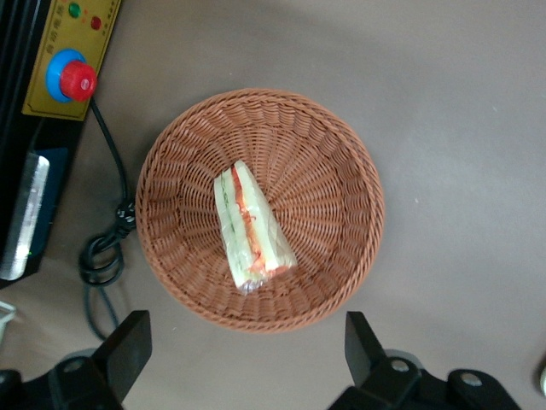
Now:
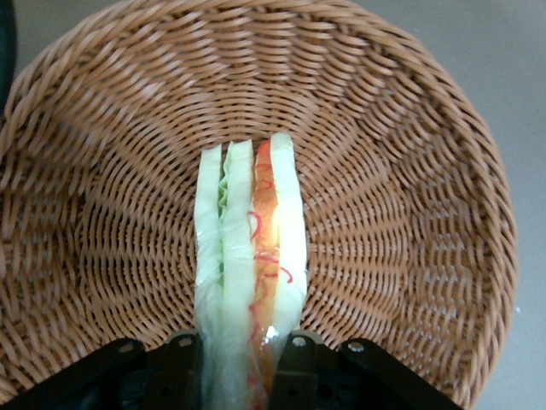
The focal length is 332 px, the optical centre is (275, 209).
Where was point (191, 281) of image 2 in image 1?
hidden
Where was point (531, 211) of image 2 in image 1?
[410, 144]
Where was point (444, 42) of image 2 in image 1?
[330, 66]
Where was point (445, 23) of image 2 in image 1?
[328, 55]
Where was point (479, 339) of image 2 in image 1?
[371, 223]
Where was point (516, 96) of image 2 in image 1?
[382, 81]
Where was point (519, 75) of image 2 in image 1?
[380, 69]
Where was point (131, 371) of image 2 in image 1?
on the gripper
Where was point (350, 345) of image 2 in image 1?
on the gripper
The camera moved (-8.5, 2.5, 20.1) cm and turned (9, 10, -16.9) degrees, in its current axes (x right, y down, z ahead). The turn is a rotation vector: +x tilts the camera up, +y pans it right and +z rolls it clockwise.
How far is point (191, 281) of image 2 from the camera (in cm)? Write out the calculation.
Same point in image 1: hidden, so can't triangulate
Depth by eye: about 20.9 cm
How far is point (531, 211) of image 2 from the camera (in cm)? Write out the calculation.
Same point in image 1: (410, 144)
Lens distortion: small
Corrected for the turn = (410, 144) rotated by (-9, -10, 16.9) degrees = (351, 229)
Shift in x = 351 - 531 = -180 px
Pixels from centre = 351 - 275 = 76 px
Depth = (focal length * move right - pixels from centre * move ahead) / shift = (332 * (-8.5) - 76 * 20.1) / (-180) = (-2822 - 1527.6) / (-180) = -4349.6 / (-180) = 24.2 cm
